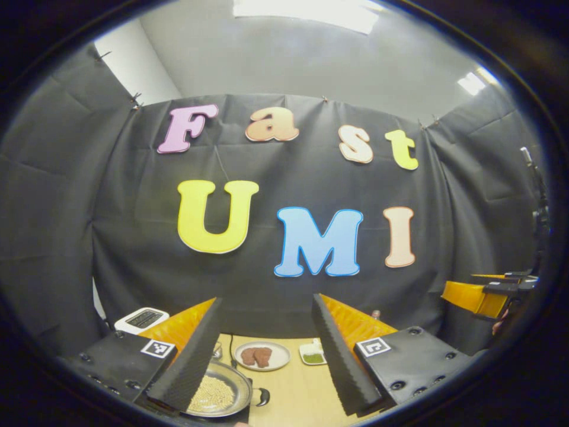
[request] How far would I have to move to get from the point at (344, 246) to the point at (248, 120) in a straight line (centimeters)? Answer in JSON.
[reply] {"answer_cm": 77.3}
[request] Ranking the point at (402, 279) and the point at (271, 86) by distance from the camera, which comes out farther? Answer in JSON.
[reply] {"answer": "point at (271, 86)"}
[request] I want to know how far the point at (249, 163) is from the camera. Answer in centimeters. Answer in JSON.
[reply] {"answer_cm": 75.5}
